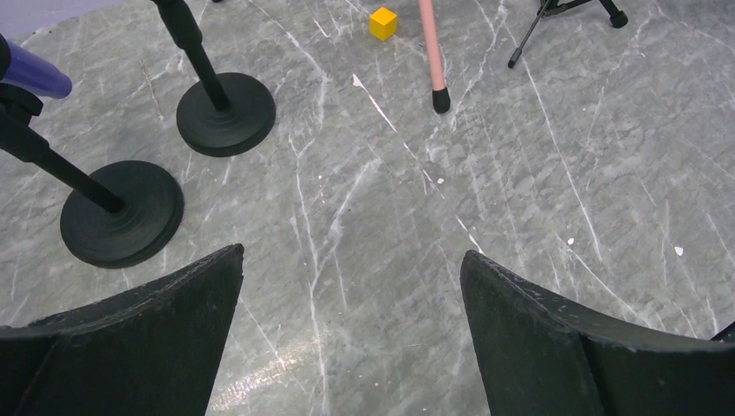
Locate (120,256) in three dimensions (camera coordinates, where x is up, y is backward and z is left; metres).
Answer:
(-0.043, -0.349, 0.231)

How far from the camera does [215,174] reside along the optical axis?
401mm

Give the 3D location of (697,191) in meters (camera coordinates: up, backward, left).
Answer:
(0.020, -0.394, -0.352)

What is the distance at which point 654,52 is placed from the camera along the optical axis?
47.5 cm

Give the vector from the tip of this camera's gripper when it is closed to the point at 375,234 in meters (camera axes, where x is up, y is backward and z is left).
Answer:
(-0.007, -0.225, -0.015)

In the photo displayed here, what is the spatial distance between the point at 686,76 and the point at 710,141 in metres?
0.096

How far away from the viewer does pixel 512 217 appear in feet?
1.254

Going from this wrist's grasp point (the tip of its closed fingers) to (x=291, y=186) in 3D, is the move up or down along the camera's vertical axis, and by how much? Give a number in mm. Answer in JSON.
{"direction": "up", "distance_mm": 42}

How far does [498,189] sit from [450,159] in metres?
0.061

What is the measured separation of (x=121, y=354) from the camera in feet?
0.247

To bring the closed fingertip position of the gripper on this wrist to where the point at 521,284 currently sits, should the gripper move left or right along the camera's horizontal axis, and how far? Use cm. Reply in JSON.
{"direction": "right", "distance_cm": 4.9}

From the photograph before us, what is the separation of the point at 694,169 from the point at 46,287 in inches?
26.67

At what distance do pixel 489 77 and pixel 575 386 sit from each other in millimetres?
450

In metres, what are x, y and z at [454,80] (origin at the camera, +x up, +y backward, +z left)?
(0.159, -0.455, -0.107)

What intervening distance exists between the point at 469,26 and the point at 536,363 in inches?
19.85

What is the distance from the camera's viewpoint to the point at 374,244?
1.216 ft

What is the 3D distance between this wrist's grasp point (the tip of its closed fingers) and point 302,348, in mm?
216

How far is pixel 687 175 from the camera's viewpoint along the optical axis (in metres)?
0.403

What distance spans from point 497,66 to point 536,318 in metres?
0.450

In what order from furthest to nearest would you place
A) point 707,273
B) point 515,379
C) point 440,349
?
point 707,273, point 440,349, point 515,379

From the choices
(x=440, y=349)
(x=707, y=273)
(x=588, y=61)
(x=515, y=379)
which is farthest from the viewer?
(x=588, y=61)

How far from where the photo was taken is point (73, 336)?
63 millimetres

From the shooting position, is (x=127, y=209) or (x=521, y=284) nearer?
(x=521, y=284)

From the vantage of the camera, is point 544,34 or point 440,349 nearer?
point 440,349

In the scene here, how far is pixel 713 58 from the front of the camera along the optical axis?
471 mm

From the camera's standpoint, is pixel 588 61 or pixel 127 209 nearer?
pixel 127 209

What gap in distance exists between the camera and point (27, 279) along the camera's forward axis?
1.164 ft
